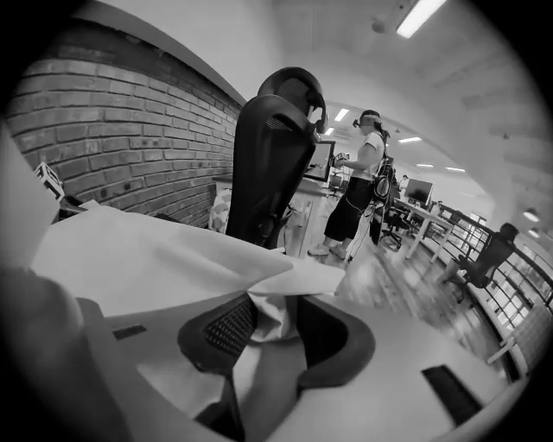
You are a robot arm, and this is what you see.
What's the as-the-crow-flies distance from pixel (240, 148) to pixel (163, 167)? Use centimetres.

about 60.1 centimeters

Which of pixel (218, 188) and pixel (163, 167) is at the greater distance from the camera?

pixel (218, 188)

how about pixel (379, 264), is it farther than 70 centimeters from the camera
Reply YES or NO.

YES

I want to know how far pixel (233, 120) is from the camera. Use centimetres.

about 96.3 centimeters

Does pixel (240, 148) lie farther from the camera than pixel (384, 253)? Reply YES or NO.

NO

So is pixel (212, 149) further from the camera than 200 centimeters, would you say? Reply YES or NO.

NO

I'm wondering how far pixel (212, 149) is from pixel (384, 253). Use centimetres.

about 240.3 centimeters

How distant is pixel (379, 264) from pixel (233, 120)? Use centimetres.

about 224.6 centimeters

